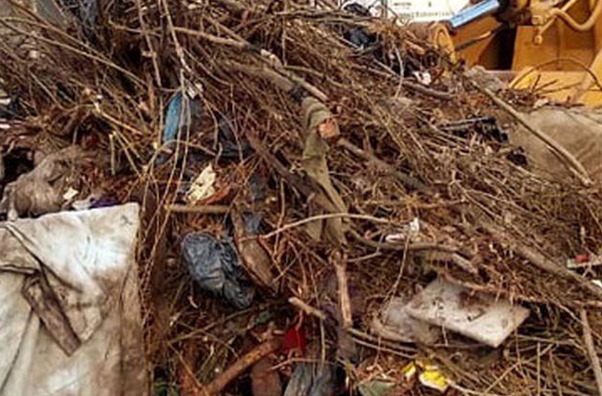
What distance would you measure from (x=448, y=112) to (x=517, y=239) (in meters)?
0.79

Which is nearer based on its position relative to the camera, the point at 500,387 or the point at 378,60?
the point at 500,387

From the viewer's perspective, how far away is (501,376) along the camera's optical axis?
3.48 meters

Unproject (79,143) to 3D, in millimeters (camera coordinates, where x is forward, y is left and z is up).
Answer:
(4518, 854, 209)

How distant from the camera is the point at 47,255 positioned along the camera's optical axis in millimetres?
3336

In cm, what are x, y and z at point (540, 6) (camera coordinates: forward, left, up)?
(524, -105, 84)

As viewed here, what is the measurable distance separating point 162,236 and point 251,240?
322mm

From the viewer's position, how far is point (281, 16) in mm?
4291

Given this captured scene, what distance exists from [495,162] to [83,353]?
1593 millimetres

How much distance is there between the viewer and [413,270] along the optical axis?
3709mm

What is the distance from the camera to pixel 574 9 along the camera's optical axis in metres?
5.60

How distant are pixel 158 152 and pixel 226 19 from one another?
0.58 meters

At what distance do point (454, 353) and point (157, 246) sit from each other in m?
1.05

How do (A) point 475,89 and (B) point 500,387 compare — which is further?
(A) point 475,89

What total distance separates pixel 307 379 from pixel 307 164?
684mm

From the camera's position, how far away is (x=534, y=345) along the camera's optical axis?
359 cm

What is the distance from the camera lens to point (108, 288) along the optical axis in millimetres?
3476

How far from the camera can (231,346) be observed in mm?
3929

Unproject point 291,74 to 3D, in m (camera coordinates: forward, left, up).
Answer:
(4.10, 0.03, 0.43)

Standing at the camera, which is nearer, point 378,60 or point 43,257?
point 43,257

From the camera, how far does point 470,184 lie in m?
4.00
